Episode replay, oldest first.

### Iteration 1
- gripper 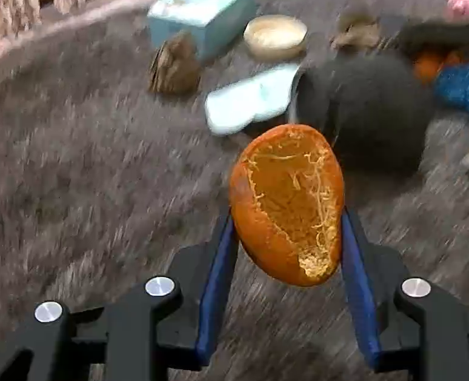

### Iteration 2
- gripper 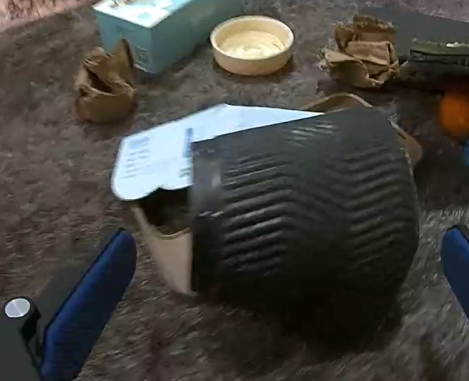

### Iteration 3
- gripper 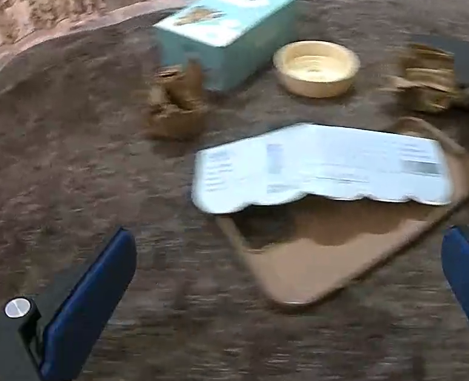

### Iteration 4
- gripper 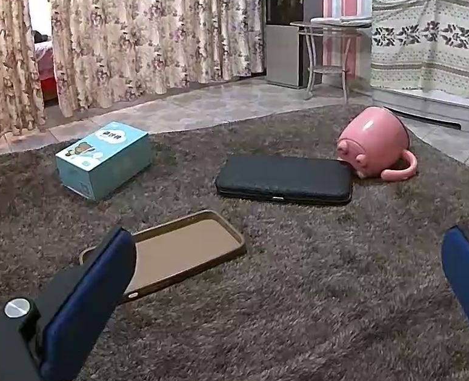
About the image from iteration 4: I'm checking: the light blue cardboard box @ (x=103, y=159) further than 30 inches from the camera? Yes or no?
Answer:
No.
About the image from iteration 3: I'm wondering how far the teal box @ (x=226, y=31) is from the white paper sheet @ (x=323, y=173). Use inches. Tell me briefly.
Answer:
About 6 inches.
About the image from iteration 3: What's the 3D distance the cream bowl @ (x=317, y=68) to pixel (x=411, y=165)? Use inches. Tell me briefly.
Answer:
About 5 inches, straight-line.
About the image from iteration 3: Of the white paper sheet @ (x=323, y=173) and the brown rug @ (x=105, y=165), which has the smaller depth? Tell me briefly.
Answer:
Should be the white paper sheet.
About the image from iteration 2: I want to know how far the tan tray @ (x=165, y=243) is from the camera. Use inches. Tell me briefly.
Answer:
The tan tray @ (x=165, y=243) sits about 7 inches away.
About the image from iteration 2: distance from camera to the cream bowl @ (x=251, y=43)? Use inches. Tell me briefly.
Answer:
It's about 11 inches away.
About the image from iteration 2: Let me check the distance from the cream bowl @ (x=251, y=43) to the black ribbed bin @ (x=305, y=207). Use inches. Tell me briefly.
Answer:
Just about 8 inches.
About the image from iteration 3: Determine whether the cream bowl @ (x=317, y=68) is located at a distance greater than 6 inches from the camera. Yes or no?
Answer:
Yes.
